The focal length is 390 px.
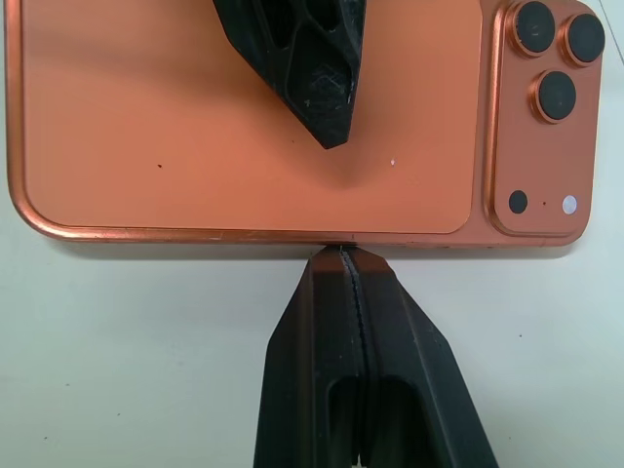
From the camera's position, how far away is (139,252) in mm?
92

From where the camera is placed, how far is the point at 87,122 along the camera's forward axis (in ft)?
0.26

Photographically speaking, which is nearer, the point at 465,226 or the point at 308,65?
the point at 308,65

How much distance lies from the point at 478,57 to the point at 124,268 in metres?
0.11

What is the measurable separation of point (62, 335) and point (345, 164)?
7.6cm

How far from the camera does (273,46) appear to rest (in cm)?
7.3

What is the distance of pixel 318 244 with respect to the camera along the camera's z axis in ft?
0.30

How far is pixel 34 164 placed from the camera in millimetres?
76

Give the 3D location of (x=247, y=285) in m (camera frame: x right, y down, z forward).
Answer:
(-0.015, 0.013, 0.097)

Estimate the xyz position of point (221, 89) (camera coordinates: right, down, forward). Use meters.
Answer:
(-0.020, -0.033, 0.088)

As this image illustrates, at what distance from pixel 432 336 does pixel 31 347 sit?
0.279 feet

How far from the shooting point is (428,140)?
102 millimetres

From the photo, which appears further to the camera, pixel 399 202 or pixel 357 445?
pixel 399 202

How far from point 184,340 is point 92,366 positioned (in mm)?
21

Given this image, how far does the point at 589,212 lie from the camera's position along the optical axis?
119mm

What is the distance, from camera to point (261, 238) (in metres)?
0.09

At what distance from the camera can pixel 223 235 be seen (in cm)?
8.5

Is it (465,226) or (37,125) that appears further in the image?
(465,226)

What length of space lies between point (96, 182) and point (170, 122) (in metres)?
0.02

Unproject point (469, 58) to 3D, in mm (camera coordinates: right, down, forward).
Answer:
(45, -49, 106)

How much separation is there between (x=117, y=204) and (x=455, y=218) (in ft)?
0.27
